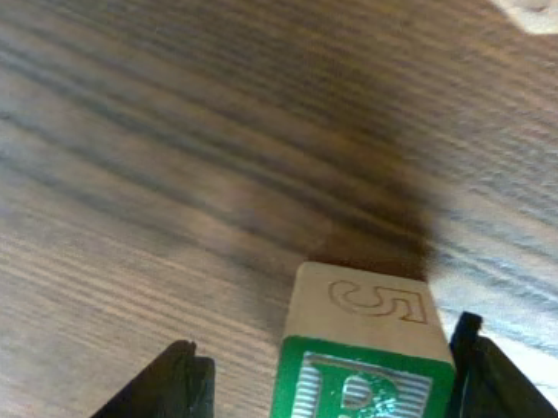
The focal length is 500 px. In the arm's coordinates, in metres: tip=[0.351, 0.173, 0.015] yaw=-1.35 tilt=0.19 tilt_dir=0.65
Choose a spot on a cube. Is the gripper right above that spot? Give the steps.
Cube: pixel (367, 372)
Where the gripper would land: (306, 311)
Offset right in the image ≈ 0.012 m
Offset up in the image ≈ 0.009 m (measured parallel to the ground, though from here the point appears below the landing spot)
Image right, in the arm's axes = (cos(yaw), sin(yaw)) = (cos(-1.35), sin(-1.35)) = (0.219, -0.976)
Image up, in the arm's axes = (-sin(yaw), cos(yaw)) = (0.976, 0.219)
Move = offset right × image right + offset up × image up = 0.012 × (0.219, -0.976) + 0.009 × (0.976, 0.219) = (0.011, -0.010) m
Target = tip + move = (0.351, 0.173) + (0.011, -0.010) = (0.362, 0.163) m
Distance to move = √(0.011² + (-0.010)²) = 0.015 m
Lined up (within 0.02 m)? 0.015 < 0.02, so yes
